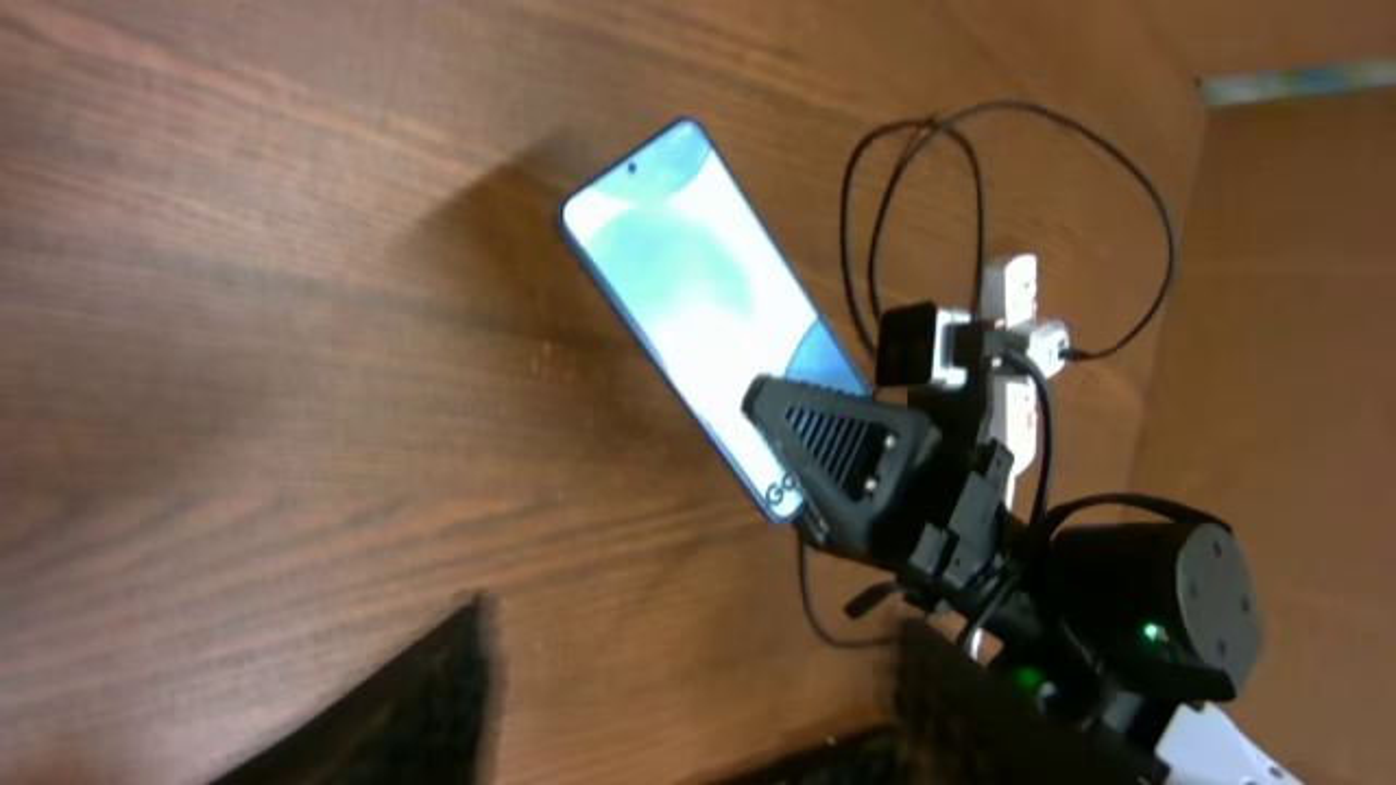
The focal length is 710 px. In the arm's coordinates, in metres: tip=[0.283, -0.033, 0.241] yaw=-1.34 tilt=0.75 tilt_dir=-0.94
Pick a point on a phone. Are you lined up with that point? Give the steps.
Phone: at (662, 225)
Spot straight below the gripper: (291, 386)
Error right in the image ≈ 0.113 m
Error up in the image ≈ 0.064 m
Image right, in the arm's axes = (cos(yaw), sin(yaw)) = (cos(-1.34), sin(-1.34)) = (0.229, -0.973)
Image up, in the arm's axes = (-sin(yaw), cos(yaw)) = (0.973, 0.229)
Move = error right × image right + error up × image up = 0.113 × (0.229, -0.973) + 0.064 × (0.973, 0.229) = (0.088, -0.095) m
Target = tip + move = (0.283, -0.033) + (0.088, -0.095) = (0.371, -0.128) m
Distance to move = √(0.088² + (-0.095)²) = 0.129 m
Lined up (within 0.02 m)? 0.129 ≥ 0.02, so no
